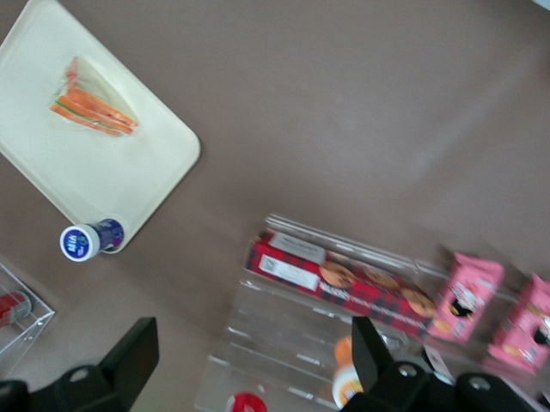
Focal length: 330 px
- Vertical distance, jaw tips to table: 368 millimeters
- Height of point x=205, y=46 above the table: 0 millimeters
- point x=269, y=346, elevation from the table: 22 millimeters
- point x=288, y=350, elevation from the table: 28 millimeters
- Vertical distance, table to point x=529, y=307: 69 millimeters
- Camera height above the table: 511 millimeters
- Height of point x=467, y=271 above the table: 69 millimeters
